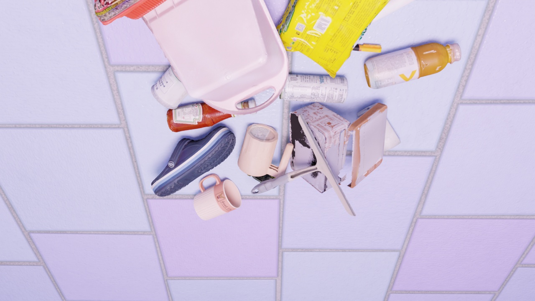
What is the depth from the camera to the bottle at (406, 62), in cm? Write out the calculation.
Edges: (365, 75), (460, 51)
True size parallel to the image plane ≈ 20.7 cm
Size in pixels = sqrt((460 - 365)^2 + (75 - 51)^2) = 98 px
Focal length ≈ 380 px
Depth = focal length * true size / size in pixels = 380 * 20.7 / 98 = 80.3 cm
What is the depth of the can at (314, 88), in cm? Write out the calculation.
Edges: (284, 86), (347, 90)
True size parallel to the image plane ≈ 14.1 cm
Size in pixels = sqrt((347 - 284)^2 + (90 - 86)^2) = 63 px
Depth = focal length * true size / size in pixels = 380 * 14.1 / 63 = 85.0 cm
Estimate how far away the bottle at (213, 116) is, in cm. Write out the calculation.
Edges: (166, 120), (255, 105)
True size parallel to the image plane ≈ 21.0 cm
Size in pixels = sqrt((255 - 166)^2 + (120 - 105)^2) = 90 px
Depth = focal length * true size / size in pixels = 380 * 21.0 / 90 = 88.7 cm
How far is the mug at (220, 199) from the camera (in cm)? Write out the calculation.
Edges: (193, 198), (241, 198)
True size parallel to the image plane ≈ 13.1 cm
Size in pixels = 241 - 193 = 48 px
Depth = focal length * true size / size in pixels = 380 * 13.1 / 48 = 103.7 cm
